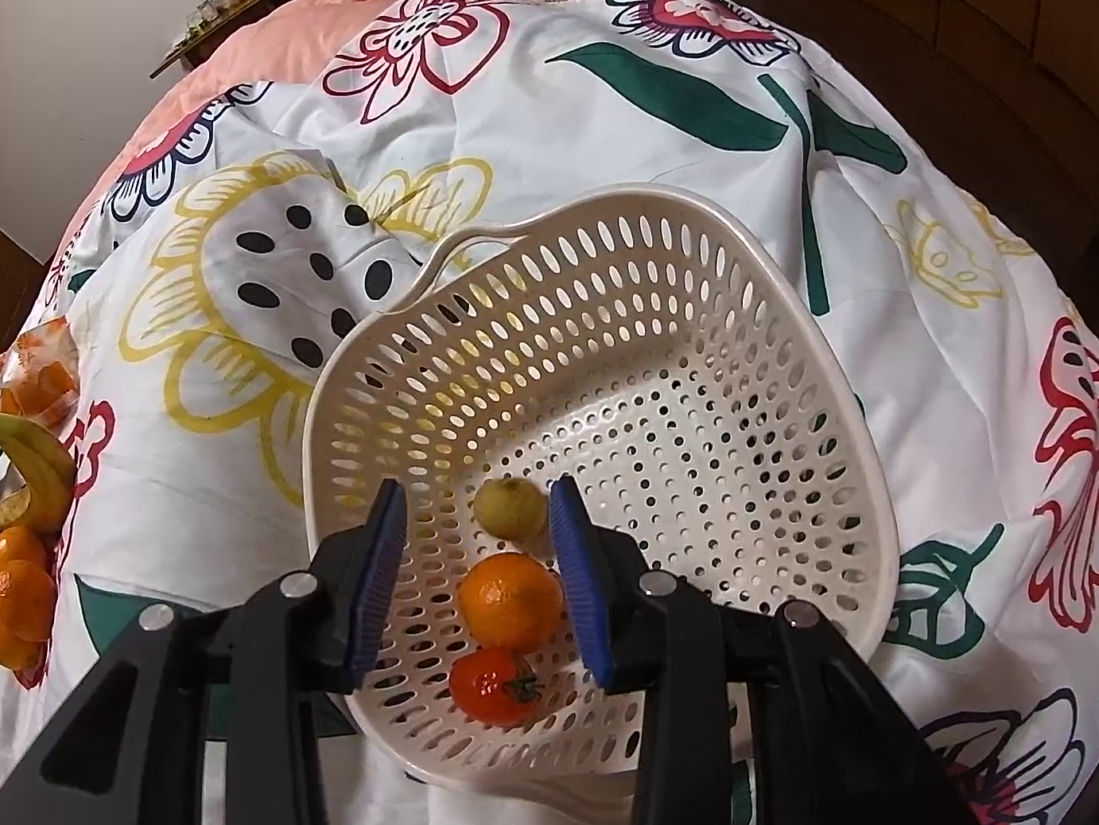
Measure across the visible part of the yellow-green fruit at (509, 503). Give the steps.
True size ≈ 2.4 cm
Endpoints: (509, 477), (509, 540)
Size in pixels = 540 − 477 = 63 px
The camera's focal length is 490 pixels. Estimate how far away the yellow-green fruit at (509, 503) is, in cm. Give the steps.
Depth = focal length × true size / size in pixels = 490 × 2.4 / 63 = 18.7 cm
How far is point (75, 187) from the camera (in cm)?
236.4
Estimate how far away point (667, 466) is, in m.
0.17
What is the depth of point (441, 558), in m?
0.19
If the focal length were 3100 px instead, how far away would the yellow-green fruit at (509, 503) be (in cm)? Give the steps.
Depth = focal length × true size / size in pixels = 3100 × 2.4 / 63 = 118.1 cm
